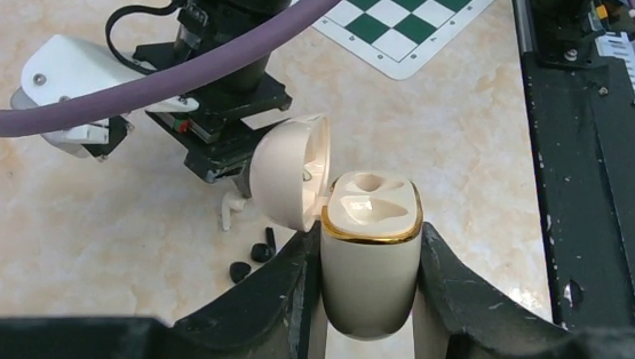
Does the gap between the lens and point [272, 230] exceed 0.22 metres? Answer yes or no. yes
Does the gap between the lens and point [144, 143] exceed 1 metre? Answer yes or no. no
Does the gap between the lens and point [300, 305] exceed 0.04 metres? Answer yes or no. yes
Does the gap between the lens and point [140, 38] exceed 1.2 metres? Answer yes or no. no
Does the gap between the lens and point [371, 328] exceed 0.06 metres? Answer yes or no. yes
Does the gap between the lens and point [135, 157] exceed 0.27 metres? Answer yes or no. yes
